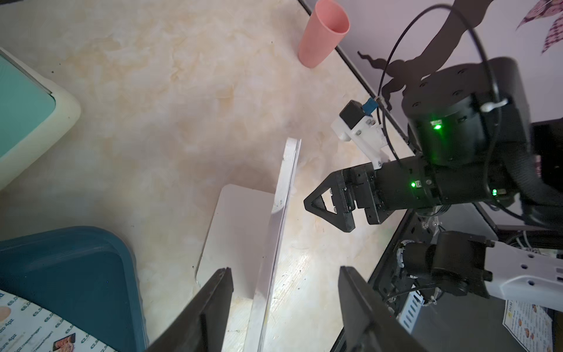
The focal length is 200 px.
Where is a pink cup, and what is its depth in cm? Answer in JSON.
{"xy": [313, 43], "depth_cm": 40.1}
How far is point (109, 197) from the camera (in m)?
0.27
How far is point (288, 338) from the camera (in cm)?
31.5
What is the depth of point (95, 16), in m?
0.32
